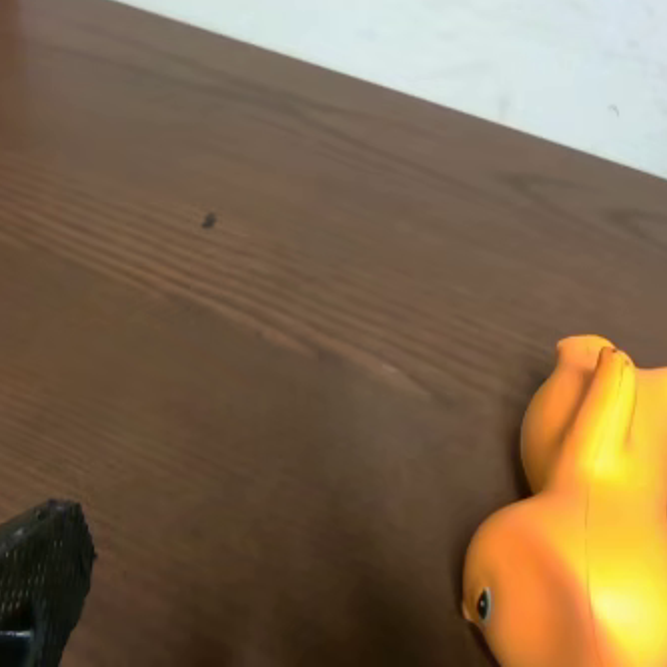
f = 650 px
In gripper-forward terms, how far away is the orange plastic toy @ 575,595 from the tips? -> 59 millimeters
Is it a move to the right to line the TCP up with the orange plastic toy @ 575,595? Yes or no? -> yes
